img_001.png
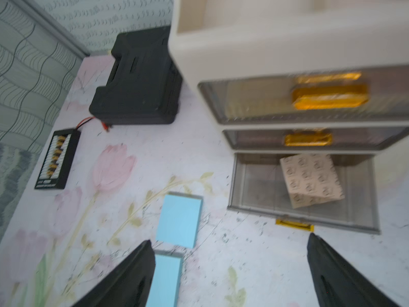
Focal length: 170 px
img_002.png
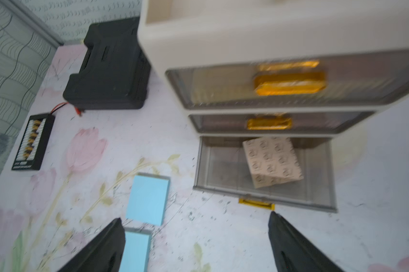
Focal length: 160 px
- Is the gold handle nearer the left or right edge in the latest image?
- right
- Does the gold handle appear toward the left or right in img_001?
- right
